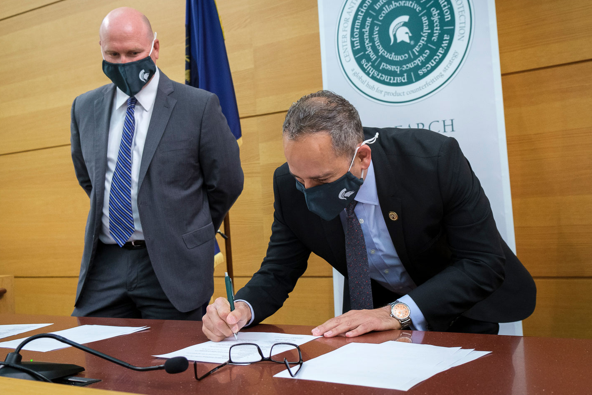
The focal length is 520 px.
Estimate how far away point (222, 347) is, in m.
1.114
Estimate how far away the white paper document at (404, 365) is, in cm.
88.1
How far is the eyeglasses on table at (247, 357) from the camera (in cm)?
101.1
